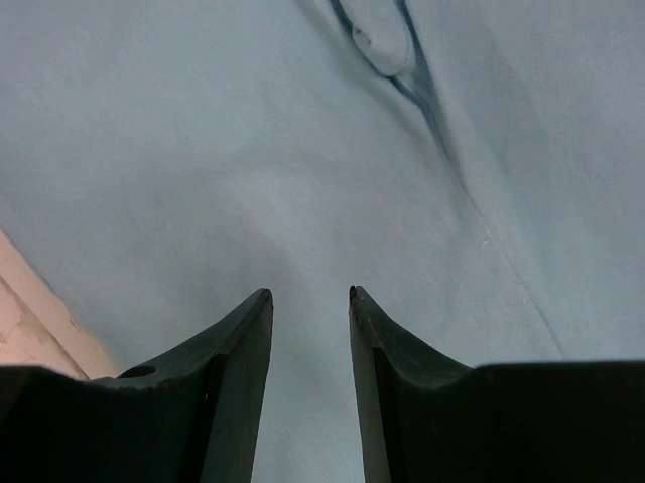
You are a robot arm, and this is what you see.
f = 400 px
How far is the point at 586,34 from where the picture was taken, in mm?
Depth: 206 mm.
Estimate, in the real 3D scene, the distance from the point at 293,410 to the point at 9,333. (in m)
About 0.192 m apart.
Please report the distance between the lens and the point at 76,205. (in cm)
It's 24.2 cm away.
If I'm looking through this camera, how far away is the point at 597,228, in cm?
Roughly 21.2 cm from the viewpoint.
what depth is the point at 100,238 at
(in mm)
Close to 242 mm.
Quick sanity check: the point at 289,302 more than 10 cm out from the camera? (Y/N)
Y
